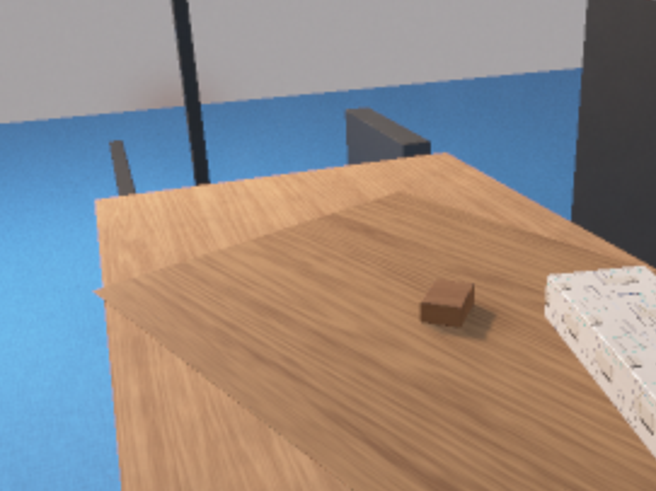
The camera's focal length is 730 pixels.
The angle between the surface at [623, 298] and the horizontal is 0 deg.
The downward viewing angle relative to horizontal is 23 deg.
